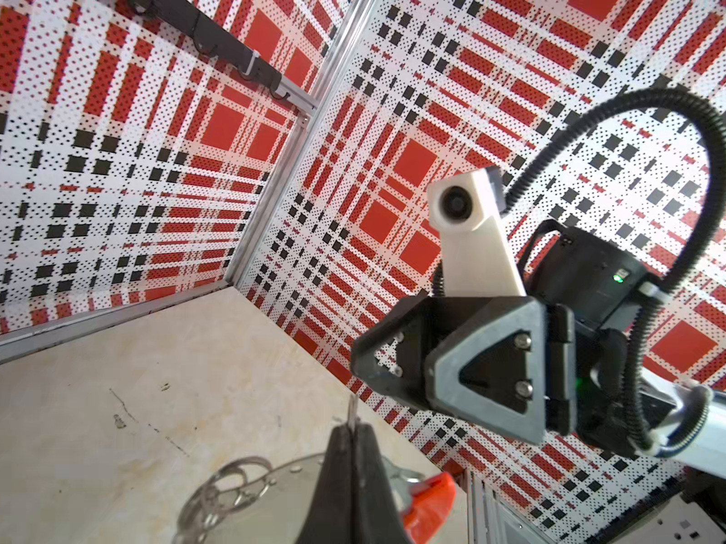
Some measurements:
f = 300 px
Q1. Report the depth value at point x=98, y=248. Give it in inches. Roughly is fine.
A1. ~19 in.

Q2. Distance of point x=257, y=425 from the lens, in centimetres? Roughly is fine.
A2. ~51 cm.

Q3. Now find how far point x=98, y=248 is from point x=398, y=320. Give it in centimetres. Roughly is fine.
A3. ~54 cm.

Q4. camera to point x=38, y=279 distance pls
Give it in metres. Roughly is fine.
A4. ~0.43 m.

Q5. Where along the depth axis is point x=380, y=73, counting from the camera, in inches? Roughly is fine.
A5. ~25 in.

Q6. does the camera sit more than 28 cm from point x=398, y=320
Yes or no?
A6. No.

